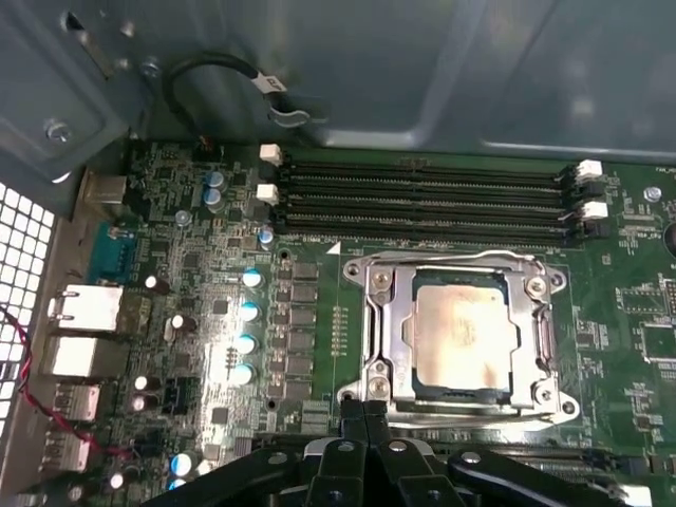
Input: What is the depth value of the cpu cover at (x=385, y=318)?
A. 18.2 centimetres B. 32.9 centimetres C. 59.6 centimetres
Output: A
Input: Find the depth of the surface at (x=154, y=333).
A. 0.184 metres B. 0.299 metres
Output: A
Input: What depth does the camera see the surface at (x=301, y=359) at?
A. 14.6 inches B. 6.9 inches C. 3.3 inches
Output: B
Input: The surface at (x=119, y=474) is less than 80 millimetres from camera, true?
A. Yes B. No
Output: B
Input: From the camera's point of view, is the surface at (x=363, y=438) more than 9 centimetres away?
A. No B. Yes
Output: B
